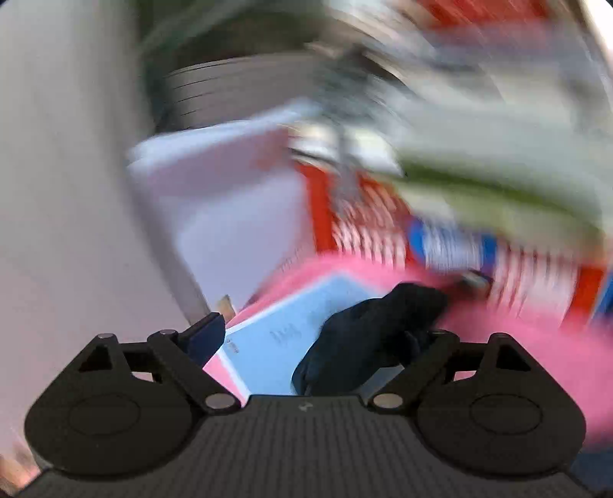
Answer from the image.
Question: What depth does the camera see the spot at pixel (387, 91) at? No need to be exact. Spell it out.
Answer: Twenty-two centimetres.

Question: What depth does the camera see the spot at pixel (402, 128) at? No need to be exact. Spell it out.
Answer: Twenty-one centimetres.

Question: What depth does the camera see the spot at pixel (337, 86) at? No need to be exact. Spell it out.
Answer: Thirty centimetres.

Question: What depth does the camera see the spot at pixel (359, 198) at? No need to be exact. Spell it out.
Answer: Thirty-two centimetres.

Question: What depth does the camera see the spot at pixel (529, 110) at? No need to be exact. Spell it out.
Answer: Fourteen centimetres.

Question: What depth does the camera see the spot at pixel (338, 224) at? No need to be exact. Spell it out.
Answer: Thirty-seven centimetres.

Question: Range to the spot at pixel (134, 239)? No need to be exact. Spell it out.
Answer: Nineteen centimetres.

